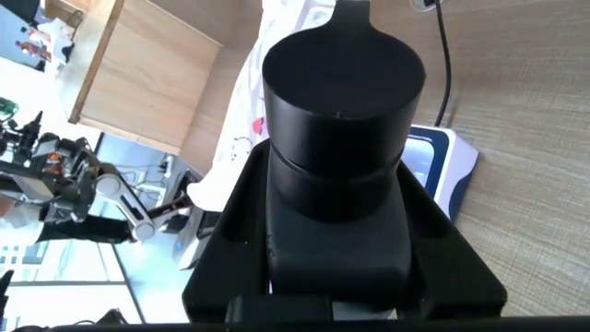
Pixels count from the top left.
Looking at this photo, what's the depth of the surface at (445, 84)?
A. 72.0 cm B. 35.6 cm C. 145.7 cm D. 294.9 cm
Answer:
B
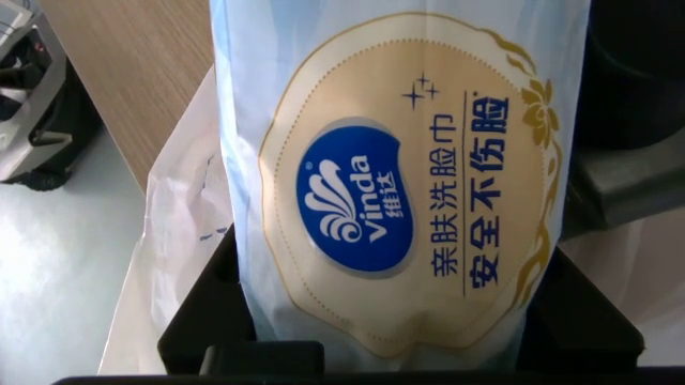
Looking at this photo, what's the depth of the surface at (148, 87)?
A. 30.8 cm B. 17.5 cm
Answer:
A
